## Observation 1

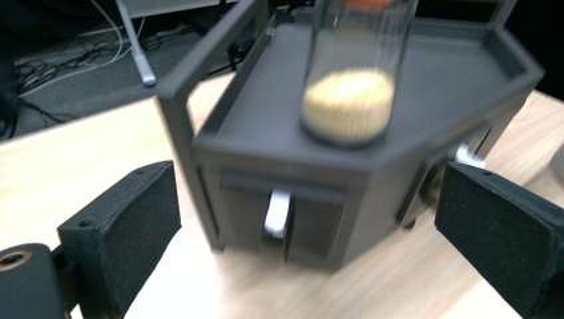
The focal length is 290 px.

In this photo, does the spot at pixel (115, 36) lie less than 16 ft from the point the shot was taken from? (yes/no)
yes
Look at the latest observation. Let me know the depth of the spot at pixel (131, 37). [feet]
7.2 ft.
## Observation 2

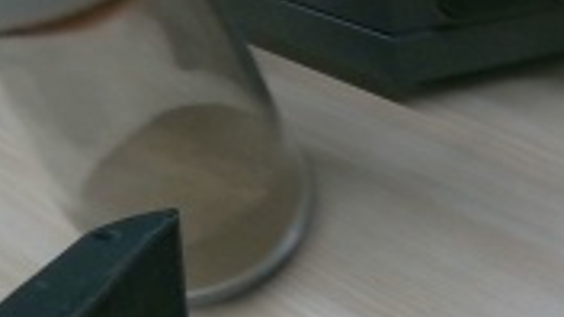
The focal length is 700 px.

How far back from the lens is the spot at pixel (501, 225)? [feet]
Depth: 0.7 ft.
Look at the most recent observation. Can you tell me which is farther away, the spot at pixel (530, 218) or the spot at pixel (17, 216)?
The spot at pixel (17, 216) sits farther back.
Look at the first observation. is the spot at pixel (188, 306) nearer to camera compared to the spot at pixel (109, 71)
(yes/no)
yes
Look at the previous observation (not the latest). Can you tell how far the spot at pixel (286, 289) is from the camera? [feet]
Around 0.7 ft.
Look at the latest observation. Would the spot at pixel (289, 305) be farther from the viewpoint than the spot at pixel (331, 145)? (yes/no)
no
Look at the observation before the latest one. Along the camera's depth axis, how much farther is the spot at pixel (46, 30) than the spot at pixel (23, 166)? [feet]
Depth difference is 6.0 ft.
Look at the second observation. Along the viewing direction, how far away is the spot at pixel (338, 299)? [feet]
Depth: 0.7 ft.
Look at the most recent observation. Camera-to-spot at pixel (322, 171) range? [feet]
0.8 ft.
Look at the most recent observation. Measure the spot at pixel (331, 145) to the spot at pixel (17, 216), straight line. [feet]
0.3 ft or so.
